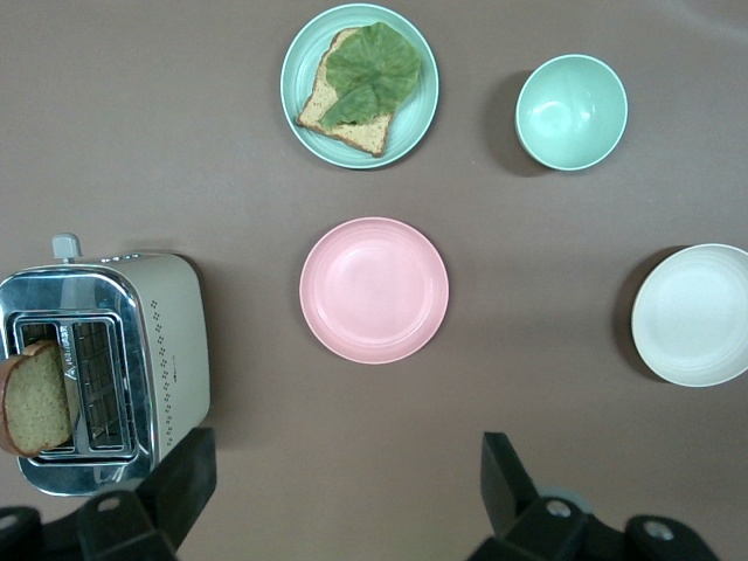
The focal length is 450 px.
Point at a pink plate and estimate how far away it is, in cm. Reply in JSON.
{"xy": [374, 289], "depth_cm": 62.6}
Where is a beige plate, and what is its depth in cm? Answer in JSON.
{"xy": [692, 313], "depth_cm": 61.3}
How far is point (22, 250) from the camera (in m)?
0.615
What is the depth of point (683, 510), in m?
0.669
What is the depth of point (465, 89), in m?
0.586
